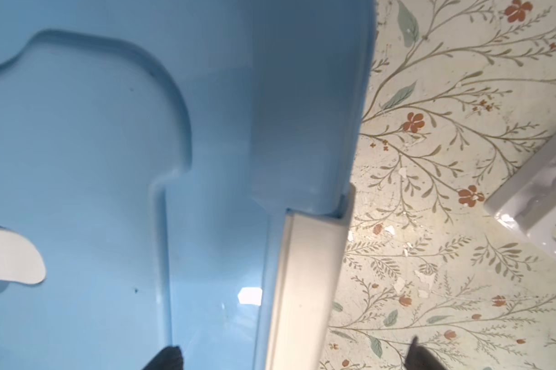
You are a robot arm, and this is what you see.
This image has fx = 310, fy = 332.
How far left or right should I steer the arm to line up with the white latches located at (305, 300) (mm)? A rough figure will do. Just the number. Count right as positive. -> +5
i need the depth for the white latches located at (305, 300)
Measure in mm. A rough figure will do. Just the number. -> 97
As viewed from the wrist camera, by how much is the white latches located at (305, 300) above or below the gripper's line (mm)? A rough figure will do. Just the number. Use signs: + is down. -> -14
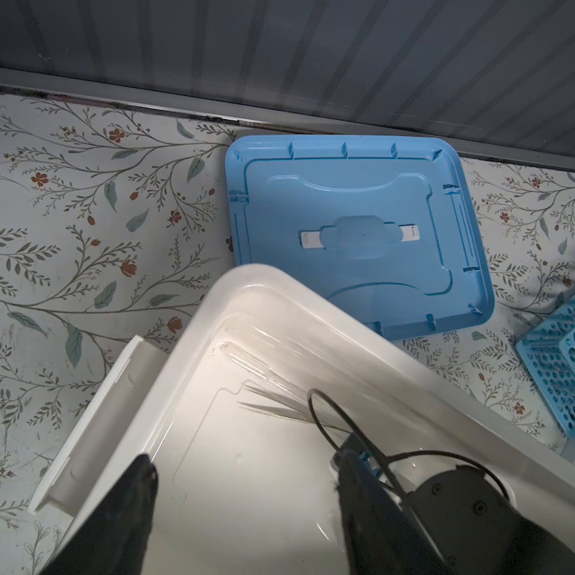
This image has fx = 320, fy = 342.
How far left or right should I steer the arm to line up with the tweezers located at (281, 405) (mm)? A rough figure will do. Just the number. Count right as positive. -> +43
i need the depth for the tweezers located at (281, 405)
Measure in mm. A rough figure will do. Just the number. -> 350
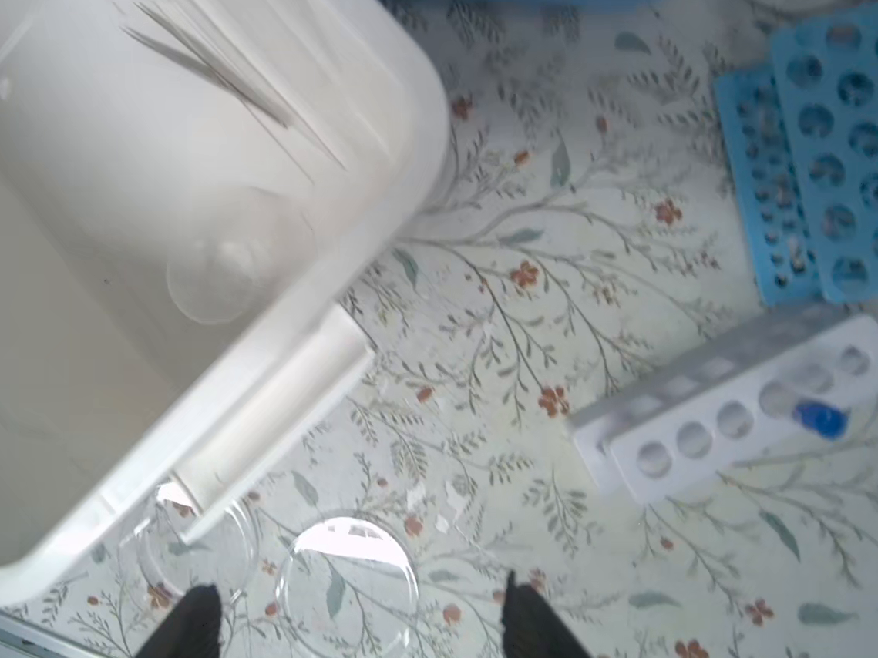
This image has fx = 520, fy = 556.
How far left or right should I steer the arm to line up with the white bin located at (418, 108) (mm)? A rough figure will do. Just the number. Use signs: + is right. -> +19
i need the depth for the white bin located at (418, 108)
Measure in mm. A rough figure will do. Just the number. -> 159
